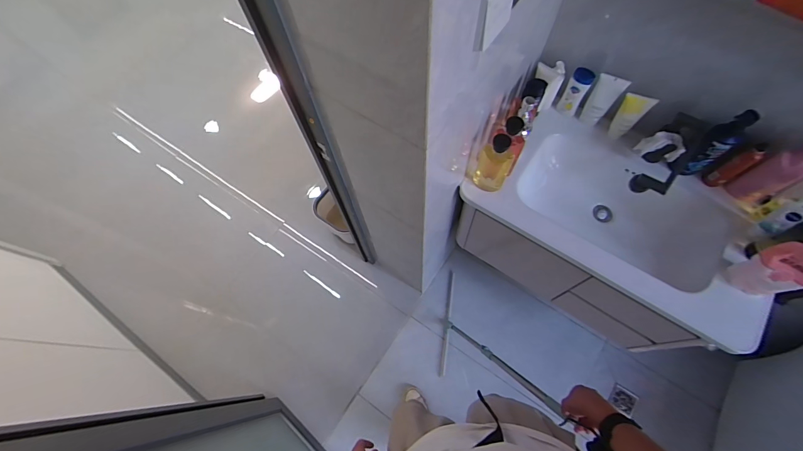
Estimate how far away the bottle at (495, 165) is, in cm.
98.3
